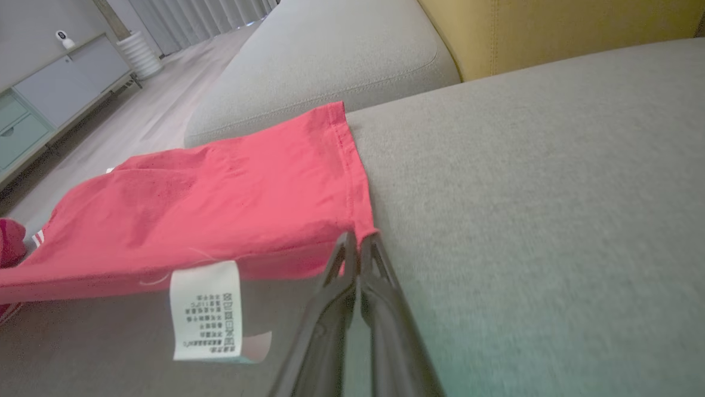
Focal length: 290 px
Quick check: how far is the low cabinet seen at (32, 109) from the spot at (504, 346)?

276.5 cm

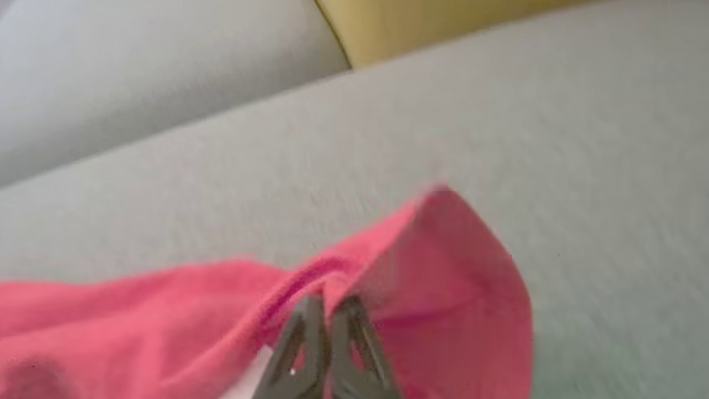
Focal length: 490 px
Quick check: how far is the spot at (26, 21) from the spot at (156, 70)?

39.8 cm

